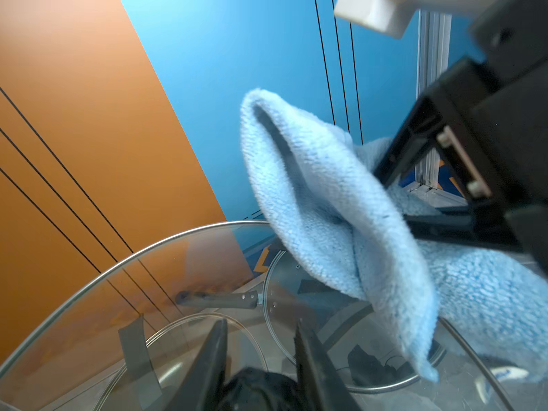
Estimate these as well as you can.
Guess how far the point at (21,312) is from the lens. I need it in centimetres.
Looks like 42.6 cm.
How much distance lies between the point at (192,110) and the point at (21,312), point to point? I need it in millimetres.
Roughly 496 mm.
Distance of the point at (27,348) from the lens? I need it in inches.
It's roughly 4.2 in from the lens.
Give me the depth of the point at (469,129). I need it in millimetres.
Somewhere near 82 mm.
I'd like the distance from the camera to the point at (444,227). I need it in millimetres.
The camera is 102 mm from the point at (444,227).
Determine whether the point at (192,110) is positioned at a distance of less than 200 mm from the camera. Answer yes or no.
No
